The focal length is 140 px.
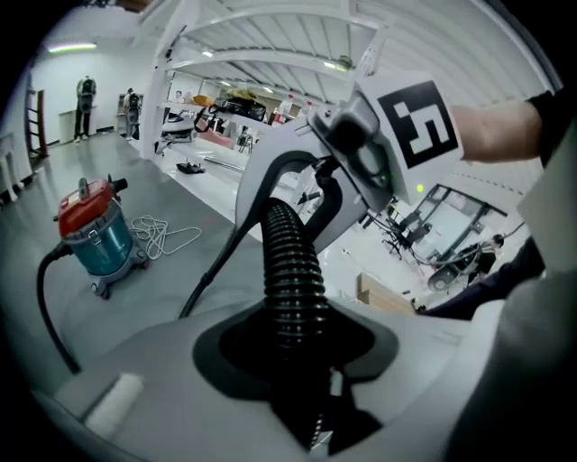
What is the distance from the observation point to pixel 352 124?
0.266 ft

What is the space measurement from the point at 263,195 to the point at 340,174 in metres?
0.073

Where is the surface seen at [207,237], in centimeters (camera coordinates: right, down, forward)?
(-56.6, 5.0, 81.8)

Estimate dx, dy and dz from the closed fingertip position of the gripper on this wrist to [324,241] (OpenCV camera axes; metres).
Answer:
(0.022, -0.043, 0.020)

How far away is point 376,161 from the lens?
0.336 ft

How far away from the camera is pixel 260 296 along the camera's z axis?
2.248 ft

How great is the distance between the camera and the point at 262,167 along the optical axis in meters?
0.113

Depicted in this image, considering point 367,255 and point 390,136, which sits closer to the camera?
point 390,136

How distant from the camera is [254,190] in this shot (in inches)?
4.66

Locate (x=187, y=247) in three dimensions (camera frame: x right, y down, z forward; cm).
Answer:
(-63.4, 10.5, 69.9)

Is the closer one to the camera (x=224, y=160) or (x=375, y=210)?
(x=375, y=210)

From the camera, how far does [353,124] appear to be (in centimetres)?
8.0

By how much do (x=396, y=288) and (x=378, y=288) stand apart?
1130mm

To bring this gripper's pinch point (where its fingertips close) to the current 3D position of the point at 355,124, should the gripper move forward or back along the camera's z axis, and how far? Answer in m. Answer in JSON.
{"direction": "back", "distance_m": 0.031}

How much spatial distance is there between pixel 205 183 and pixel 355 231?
2.974m

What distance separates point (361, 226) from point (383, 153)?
3.616 m

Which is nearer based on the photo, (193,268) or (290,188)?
(193,268)

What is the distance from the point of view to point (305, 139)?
0.353ft

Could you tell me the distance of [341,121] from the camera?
84 millimetres

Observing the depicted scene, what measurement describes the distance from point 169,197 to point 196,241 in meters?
0.578

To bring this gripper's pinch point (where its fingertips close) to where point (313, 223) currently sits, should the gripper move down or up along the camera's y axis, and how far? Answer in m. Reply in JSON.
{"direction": "up", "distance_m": 0.060}

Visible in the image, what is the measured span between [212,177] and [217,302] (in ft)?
5.631

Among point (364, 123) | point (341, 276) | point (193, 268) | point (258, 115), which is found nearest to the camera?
point (364, 123)

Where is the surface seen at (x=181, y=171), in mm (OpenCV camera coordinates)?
(-1489, -783, 1439)

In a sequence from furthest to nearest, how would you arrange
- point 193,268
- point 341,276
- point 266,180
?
1. point 341,276
2. point 193,268
3. point 266,180

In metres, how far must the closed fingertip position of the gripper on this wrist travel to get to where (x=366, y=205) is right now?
0.102

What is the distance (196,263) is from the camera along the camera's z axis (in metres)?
0.661
